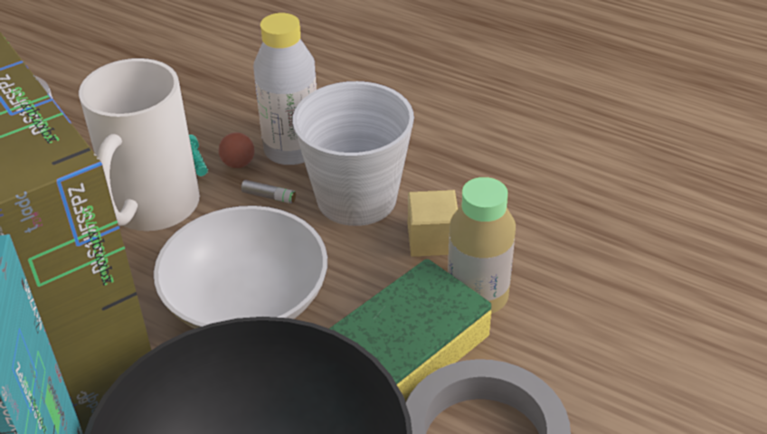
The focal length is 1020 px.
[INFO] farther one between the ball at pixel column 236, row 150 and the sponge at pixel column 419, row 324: the ball
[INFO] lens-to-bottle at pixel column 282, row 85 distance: 80.1 cm
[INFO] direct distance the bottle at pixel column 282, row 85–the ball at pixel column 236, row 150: 7.1 cm
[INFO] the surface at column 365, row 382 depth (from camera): 61.8 cm
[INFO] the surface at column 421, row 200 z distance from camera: 76.9 cm
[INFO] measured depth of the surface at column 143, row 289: 75.5 cm
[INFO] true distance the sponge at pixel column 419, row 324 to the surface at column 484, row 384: 5.9 cm
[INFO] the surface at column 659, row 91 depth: 92.5 cm
